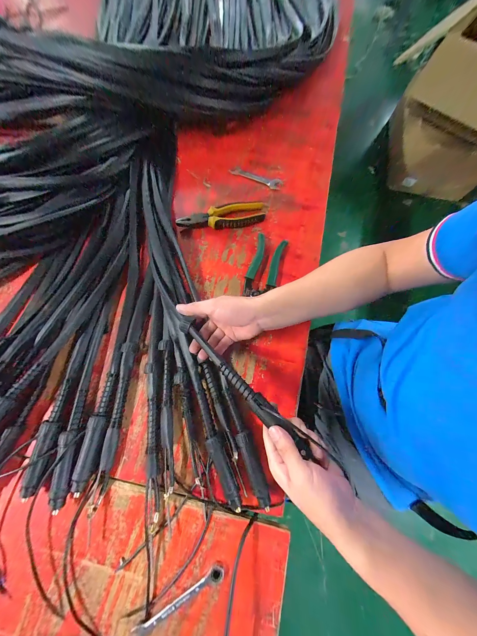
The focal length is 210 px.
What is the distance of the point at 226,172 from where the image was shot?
533 mm

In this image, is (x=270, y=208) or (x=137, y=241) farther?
(x=270, y=208)

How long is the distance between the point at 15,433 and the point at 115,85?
2.354 feet

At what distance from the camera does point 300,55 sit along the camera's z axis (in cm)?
58.6

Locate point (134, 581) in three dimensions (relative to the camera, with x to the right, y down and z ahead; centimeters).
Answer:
(-16.4, 41.7, 33.4)

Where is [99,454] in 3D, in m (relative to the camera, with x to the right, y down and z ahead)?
(-0.237, 0.234, 0.361)

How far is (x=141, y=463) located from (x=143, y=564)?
14.3cm

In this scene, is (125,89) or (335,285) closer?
(335,285)

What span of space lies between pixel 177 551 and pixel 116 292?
1.527 feet

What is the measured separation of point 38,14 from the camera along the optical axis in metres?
0.796

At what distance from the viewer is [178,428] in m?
0.381

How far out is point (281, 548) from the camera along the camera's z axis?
34.3cm

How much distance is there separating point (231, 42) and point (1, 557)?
143.9 cm

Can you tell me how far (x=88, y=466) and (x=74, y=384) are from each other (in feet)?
0.463

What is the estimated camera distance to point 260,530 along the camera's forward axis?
35.2 centimetres

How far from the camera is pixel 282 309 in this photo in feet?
1.100

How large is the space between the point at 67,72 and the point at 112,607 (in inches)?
39.33

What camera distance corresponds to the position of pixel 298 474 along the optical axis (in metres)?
0.248

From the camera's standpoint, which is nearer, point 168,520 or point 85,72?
point 168,520

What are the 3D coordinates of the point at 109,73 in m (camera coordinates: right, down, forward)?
(-0.270, -0.513, 0.444)

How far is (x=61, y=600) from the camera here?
325mm
